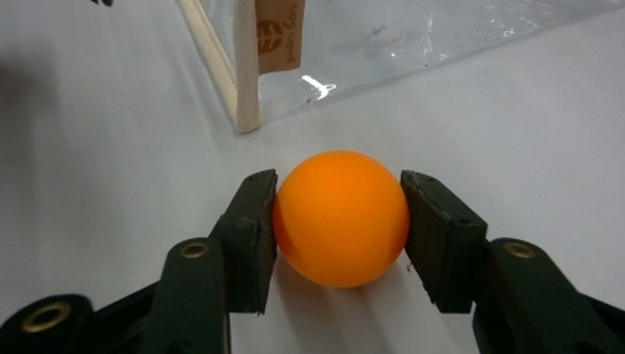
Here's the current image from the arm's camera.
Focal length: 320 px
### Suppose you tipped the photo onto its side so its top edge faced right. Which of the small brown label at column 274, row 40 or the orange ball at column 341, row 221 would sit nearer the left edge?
the orange ball

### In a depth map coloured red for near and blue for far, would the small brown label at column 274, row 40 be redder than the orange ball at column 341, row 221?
no

